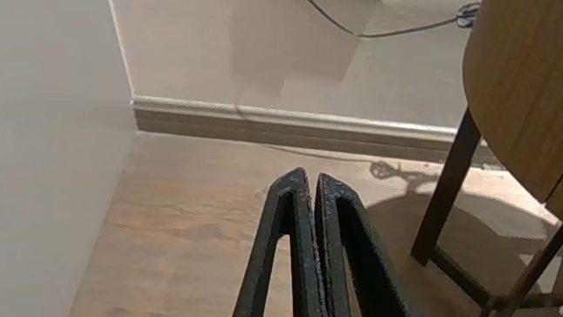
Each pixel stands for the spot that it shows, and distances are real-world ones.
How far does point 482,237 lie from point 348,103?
0.30m

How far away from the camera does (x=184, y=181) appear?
94.9 centimetres

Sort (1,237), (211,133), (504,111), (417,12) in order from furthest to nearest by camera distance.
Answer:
1. (211,133)
2. (417,12)
3. (1,237)
4. (504,111)

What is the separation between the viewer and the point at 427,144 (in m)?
0.98

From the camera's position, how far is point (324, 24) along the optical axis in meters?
0.83

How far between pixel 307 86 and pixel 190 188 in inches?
10.01

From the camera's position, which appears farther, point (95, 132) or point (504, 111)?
point (95, 132)

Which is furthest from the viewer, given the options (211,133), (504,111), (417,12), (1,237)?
(211,133)

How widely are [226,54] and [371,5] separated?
0.762 ft

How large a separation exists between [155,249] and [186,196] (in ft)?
0.37

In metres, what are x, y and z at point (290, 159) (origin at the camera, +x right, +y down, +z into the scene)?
(0.015, 0.003, 0.996)

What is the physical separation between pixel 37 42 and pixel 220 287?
409mm

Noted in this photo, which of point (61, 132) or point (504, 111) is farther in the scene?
point (61, 132)

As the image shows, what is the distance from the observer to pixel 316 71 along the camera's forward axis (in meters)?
0.90

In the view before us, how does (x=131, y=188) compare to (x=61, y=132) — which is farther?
(x=131, y=188)

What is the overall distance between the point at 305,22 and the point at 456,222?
1.333 feet

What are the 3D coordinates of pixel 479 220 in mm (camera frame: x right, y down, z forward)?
(325, 102, 935)

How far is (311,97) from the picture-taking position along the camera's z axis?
3.082 feet

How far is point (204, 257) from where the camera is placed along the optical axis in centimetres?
85.2

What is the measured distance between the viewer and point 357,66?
0.88 m

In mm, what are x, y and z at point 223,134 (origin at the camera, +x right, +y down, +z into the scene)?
(-103, -42, 1008)

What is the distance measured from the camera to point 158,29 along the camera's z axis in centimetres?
87.2

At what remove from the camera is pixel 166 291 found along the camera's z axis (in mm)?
807
